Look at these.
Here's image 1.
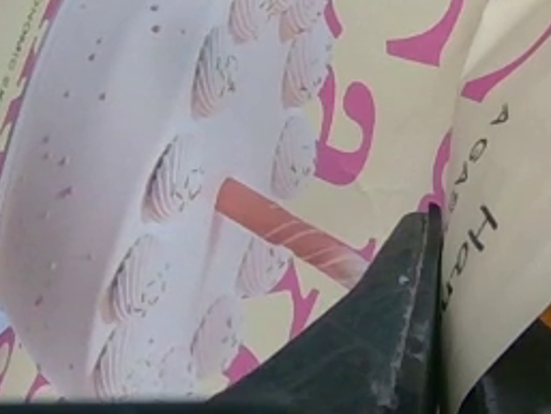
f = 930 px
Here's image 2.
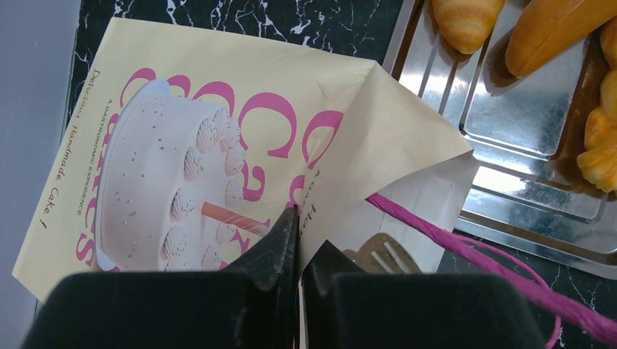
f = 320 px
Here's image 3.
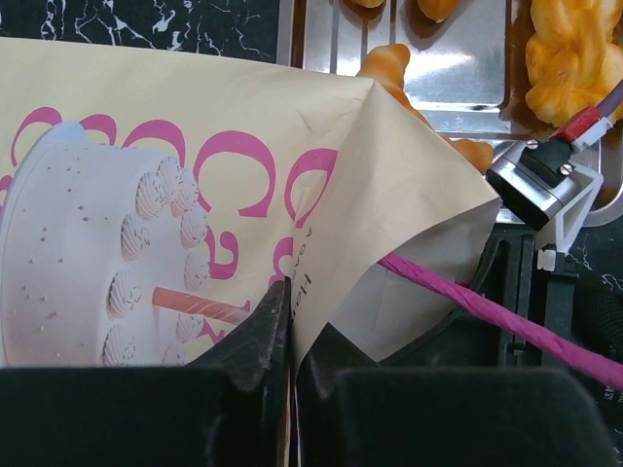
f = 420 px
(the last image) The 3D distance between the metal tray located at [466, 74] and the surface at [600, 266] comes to 16.9 cm.
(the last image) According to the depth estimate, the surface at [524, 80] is 31.5 cm from the camera.
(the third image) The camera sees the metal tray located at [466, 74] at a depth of 31.7 cm.
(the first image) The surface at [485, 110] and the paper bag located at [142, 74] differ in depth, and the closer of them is the surface at [485, 110].
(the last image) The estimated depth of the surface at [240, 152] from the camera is 14.9 cm.
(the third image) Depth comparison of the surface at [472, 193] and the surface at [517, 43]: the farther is the surface at [517, 43].
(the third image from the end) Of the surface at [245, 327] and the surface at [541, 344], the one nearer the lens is the surface at [541, 344].
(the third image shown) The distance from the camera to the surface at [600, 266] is 30.3 cm.
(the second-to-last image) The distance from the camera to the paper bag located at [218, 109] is 16.2 cm.
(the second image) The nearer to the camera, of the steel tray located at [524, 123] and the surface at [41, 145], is the steel tray located at [524, 123].
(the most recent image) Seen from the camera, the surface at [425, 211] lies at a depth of 10.3 cm.
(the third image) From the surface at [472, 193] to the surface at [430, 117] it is 22.3 cm.
